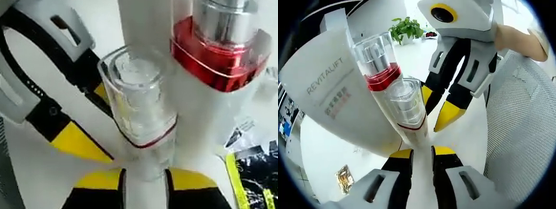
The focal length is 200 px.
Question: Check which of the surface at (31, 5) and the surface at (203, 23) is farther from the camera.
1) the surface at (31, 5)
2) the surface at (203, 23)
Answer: 1

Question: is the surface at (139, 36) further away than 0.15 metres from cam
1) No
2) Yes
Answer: 1

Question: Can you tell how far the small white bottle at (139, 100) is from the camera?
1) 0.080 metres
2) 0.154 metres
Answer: 1

